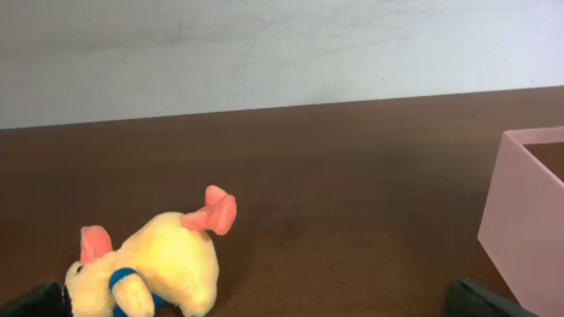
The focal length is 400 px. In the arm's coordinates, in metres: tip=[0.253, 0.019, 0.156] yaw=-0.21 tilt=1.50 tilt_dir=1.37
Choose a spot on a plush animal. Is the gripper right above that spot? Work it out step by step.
Plush animal: pixel (161, 270)
Spot straight below the gripper: below the picture
Gap right in the picture ≈ -0.082 m
Gap up in the picture ≈ 0.140 m
Picture right, in the arm's axes = (cos(yaw), sin(yaw)) = (cos(-0.21), sin(-0.21)) = (0.978, -0.208)
Picture up, in the arm's axes = (-sin(yaw), cos(yaw)) = (0.208, 0.978)
Move = gap right · picture right + gap up · picture up = -0.082 · (0.978, -0.208) + 0.140 · (0.208, 0.978) = (-0.051, 0.154) m
Goal = tip + move = (0.253, 0.019) + (-0.051, 0.154) = (0.202, 0.173) m
Length of the move = √((-0.051)² + 0.154²) = 0.162 m
Lined up (within 0.02 m)? 0.162 ≥ 0.02, so no
